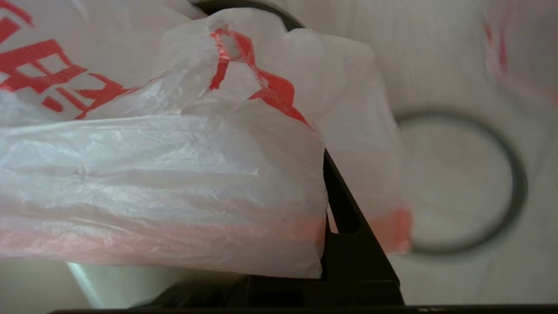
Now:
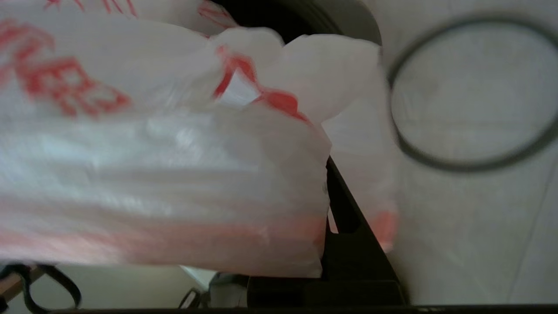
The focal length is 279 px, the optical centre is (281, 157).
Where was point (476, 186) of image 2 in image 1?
[423, 268]
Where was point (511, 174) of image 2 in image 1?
[456, 264]
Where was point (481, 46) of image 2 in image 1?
[451, 136]
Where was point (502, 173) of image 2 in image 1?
[449, 261]
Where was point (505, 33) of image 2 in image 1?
[473, 131]
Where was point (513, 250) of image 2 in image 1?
out of view
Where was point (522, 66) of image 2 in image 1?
[481, 164]
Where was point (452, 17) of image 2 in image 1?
[431, 103]
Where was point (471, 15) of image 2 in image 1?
[447, 106]
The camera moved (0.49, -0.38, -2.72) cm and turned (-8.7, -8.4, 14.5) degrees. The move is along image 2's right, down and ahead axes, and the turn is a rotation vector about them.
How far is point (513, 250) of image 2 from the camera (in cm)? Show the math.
Match in image 1: out of view, so can't triangulate
Depth ≈ 51.8 cm
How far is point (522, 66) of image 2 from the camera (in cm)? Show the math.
Match in image 1: (481, 164)
Lens distortion: small
Corrected for the turn = (481, 164) rotated by (8.7, 8.4, -14.5) degrees = (545, 56)
Disparity in x = 545 - 522 = 23 px
Pixels from centre = 545 - 281 = 264 px
Depth = (focal length × move right - pixels from centre × move ahead) / disparity = (279 × 0.49 - 264 × (-2.72)) / 23 = (136.71 - (-718.08)) / 23 = 854.79 / 23 = 37.2 cm
